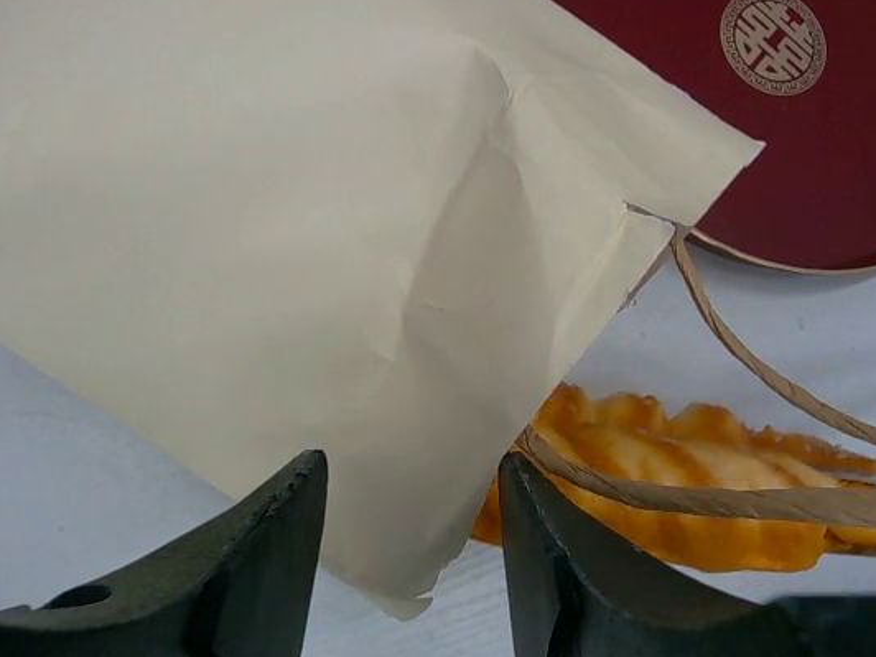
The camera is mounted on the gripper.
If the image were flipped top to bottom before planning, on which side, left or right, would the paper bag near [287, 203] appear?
Left

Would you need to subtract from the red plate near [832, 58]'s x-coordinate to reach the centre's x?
Yes

